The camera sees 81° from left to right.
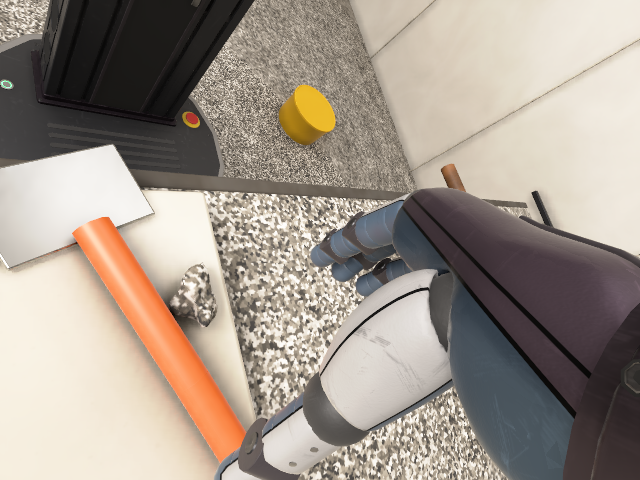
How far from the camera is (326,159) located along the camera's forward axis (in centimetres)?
173.4

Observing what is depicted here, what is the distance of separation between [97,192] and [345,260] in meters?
0.151

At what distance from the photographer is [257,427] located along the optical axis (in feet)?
0.354

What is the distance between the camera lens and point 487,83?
6.285 ft

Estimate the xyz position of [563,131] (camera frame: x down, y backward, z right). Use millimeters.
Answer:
(-485, -1691, 1090)

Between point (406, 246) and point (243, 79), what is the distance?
1632 mm

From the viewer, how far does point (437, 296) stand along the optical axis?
0.075m

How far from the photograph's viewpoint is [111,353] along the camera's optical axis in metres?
0.198

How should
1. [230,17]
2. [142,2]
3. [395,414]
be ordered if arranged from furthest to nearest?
[230,17]
[142,2]
[395,414]

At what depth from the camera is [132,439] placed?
0.191 m

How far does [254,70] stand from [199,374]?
1.640 m

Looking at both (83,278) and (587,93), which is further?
(587,93)

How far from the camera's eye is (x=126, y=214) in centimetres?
22.4

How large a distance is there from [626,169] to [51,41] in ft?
6.357

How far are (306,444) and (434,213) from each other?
0.066 meters

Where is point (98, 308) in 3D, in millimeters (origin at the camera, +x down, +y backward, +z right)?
(36, -201, -118)

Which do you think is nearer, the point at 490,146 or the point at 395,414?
the point at 395,414

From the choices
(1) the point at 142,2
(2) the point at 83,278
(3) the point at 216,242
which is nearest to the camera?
(2) the point at 83,278

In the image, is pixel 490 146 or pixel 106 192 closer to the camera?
pixel 106 192

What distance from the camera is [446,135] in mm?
2082

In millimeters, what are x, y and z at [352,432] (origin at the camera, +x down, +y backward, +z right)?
(44, -87, 7)

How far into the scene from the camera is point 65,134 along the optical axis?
0.766 meters

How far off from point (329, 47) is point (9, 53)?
168.4 centimetres
